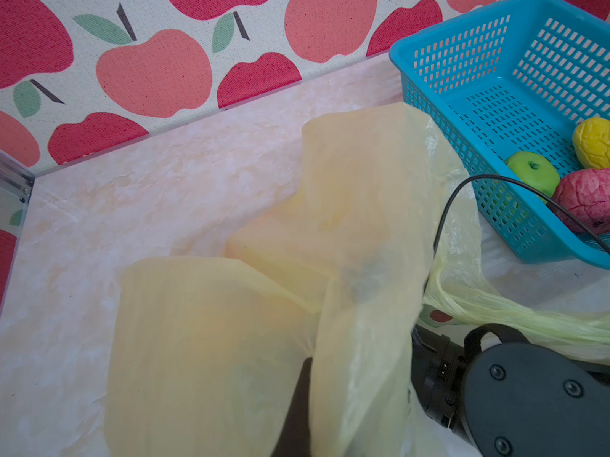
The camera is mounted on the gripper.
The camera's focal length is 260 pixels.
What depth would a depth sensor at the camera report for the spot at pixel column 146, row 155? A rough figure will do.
roughly 489 mm
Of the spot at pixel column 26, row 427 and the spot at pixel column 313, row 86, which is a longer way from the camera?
the spot at pixel column 313, row 86
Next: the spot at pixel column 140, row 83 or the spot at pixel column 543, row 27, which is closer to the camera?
the spot at pixel column 543, row 27
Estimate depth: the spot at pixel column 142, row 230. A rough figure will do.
roughly 413 mm
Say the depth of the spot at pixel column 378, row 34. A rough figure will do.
roughly 530 mm
